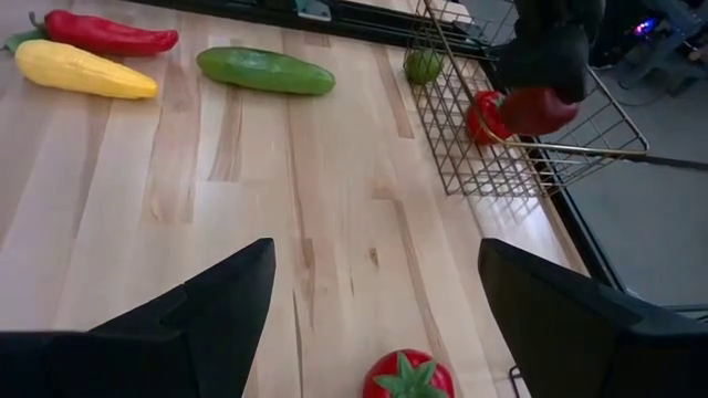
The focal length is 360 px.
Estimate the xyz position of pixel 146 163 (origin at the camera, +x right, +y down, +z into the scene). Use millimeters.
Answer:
(-200, -32, 348)

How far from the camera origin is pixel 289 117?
43.5 centimetres

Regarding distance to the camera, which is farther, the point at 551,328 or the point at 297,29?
the point at 297,29

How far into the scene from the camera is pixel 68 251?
0.937ft

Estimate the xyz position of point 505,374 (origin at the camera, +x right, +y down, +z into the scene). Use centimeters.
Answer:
(14.3, 16.7, 33.5)

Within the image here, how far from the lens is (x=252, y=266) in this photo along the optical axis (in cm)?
8.6

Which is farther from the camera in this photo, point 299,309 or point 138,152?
point 138,152

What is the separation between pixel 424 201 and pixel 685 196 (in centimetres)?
262.6

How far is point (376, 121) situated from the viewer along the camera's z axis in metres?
0.475

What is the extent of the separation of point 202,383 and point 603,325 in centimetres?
7.2

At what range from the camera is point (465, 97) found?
0.563 meters

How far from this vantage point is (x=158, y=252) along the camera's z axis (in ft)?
1.003

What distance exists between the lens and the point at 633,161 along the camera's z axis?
2.228 meters

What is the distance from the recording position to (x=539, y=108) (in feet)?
1.236

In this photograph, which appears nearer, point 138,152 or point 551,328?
point 551,328

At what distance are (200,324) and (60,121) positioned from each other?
0.393m

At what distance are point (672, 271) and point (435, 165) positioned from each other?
200.8 cm
